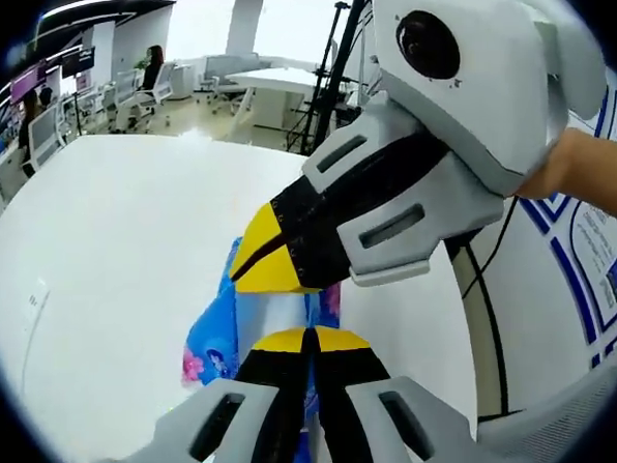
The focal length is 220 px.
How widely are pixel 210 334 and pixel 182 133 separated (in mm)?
2801

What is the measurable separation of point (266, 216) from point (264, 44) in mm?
4781

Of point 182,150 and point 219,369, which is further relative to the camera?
point 182,150

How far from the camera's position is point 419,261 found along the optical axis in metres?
0.072

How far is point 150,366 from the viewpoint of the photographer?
0.425 ft

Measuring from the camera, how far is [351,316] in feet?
0.696

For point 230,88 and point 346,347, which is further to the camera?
point 230,88

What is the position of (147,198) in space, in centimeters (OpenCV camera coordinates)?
(-25.1, -5.1, 27.0)

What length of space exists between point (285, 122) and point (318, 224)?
295.5 centimetres

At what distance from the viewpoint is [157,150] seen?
372 millimetres

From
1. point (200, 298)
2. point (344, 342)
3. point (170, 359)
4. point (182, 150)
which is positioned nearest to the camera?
point (344, 342)

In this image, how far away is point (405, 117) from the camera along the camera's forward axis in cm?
8.3

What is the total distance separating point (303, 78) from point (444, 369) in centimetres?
228.7

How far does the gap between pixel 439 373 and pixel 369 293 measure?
131 millimetres

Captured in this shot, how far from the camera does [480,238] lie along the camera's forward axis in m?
1.454

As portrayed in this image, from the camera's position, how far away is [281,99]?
228.9cm

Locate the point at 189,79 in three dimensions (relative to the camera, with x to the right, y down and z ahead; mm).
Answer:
(-2351, -2981, 3055)

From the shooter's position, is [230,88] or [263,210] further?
[230,88]

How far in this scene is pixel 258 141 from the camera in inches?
86.69

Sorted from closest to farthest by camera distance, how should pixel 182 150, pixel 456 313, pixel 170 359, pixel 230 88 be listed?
pixel 170 359 < pixel 456 313 < pixel 182 150 < pixel 230 88

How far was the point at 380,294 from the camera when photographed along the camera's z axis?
0.237m

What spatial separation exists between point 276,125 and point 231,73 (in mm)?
1830

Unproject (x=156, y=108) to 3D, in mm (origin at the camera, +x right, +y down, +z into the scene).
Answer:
(-2374, -1906, 2388)
